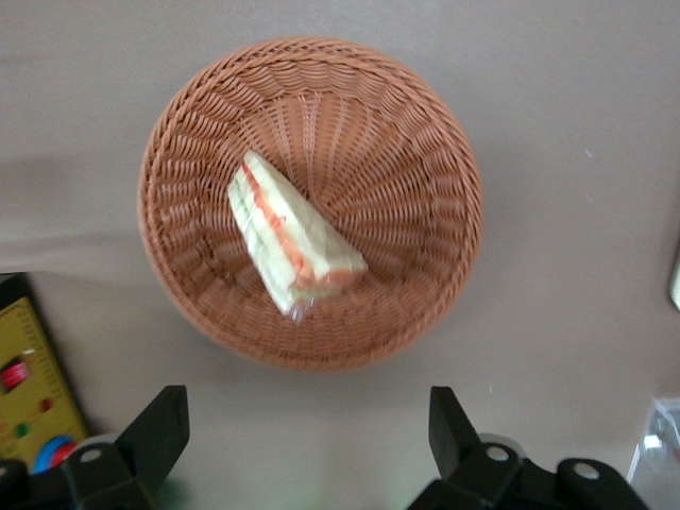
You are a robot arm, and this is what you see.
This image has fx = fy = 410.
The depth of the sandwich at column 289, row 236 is 12.0 in.
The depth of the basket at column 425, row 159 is 14.3 in.
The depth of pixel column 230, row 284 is 16.4 in.
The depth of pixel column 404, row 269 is 16.1 in.
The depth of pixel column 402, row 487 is 21.5 in.
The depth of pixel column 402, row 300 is 16.0 in.
